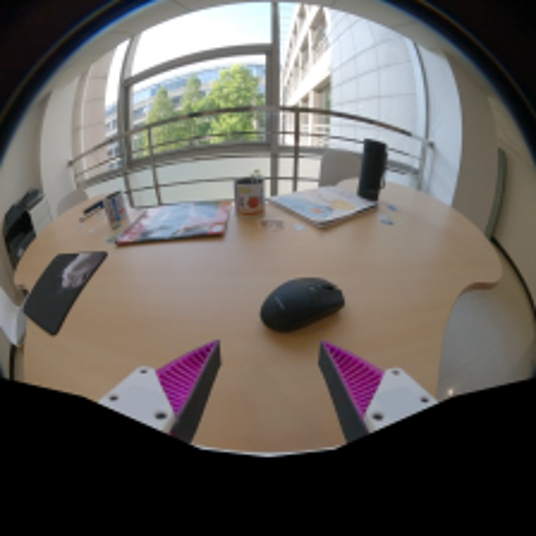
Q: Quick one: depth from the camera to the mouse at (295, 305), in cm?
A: 23.2 cm
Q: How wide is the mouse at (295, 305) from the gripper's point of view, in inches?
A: 2.3 in
